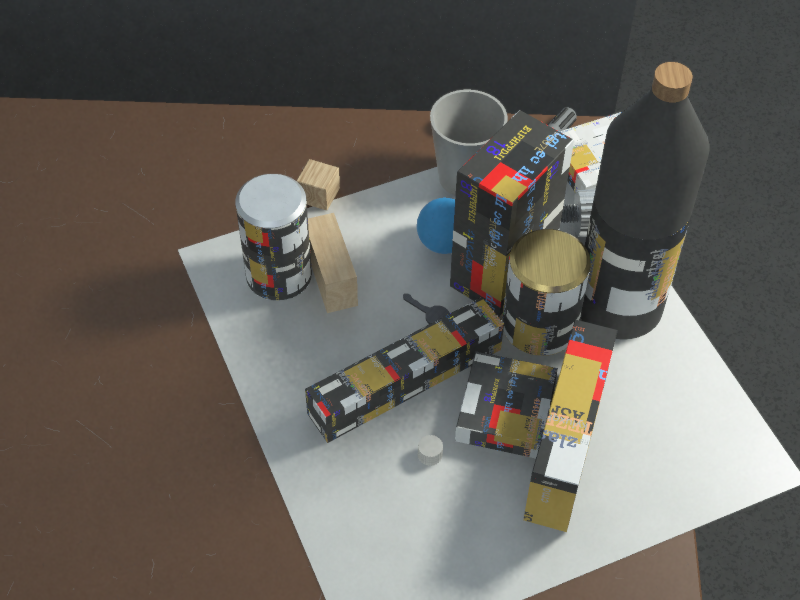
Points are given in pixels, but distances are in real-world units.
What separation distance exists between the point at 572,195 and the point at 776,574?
0.710 meters

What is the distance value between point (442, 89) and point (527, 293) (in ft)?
2.208

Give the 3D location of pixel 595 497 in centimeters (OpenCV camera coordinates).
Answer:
(17.5, 17.7, 118.3)

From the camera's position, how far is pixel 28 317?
1.297 m

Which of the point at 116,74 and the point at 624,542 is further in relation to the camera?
the point at 116,74

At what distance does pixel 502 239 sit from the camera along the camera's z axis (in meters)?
1.207

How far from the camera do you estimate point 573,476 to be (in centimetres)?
109.6

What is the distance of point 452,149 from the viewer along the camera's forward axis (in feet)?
4.340

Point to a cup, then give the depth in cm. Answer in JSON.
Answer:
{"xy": [463, 126], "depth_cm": 138.7}

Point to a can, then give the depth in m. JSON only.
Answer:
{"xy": [274, 236], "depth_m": 1.223}

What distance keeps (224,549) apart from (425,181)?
1.518 feet

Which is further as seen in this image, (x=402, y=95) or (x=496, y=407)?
(x=402, y=95)

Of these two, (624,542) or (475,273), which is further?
(475,273)

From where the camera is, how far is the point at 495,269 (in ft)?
4.093

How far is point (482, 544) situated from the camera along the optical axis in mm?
1156

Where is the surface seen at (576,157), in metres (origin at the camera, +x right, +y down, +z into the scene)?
(0.186, -0.150, 1.388)

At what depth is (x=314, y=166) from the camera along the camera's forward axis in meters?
1.370

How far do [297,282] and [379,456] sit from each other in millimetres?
199

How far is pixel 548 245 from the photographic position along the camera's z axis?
3.980ft
